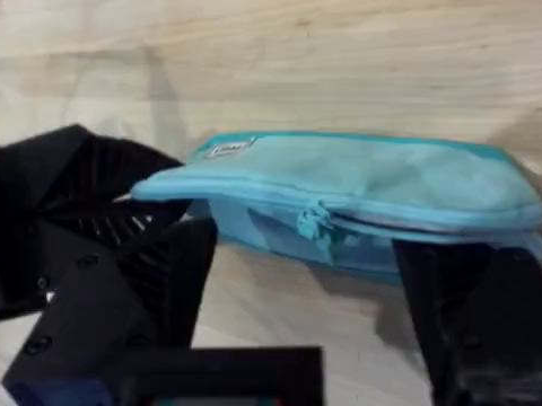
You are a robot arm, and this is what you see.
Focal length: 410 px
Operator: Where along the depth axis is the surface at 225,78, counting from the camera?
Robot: Its depth is about 32.6 centimetres.
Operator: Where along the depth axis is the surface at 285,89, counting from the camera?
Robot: Its depth is about 29.7 centimetres.
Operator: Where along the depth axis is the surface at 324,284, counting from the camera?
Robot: Its depth is about 28.5 centimetres.
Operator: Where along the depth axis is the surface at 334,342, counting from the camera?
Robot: Its depth is about 28.2 centimetres.
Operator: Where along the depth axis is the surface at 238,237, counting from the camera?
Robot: Its depth is about 27.5 centimetres.
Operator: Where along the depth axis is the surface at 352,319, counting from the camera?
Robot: Its depth is about 27.4 centimetres.
